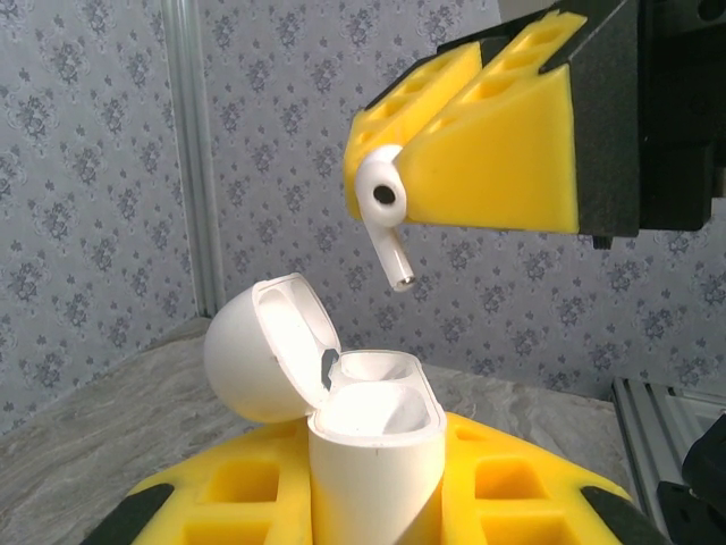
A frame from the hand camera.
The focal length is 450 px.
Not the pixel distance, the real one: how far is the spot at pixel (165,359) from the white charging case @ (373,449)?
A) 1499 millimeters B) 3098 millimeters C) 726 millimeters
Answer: C)
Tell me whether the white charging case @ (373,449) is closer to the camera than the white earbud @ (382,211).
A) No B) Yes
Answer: B)
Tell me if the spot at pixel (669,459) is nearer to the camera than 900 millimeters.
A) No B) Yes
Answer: B)
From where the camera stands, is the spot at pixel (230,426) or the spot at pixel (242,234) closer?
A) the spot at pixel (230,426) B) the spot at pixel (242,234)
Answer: A)
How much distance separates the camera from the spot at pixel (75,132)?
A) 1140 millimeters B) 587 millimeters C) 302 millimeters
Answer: B)
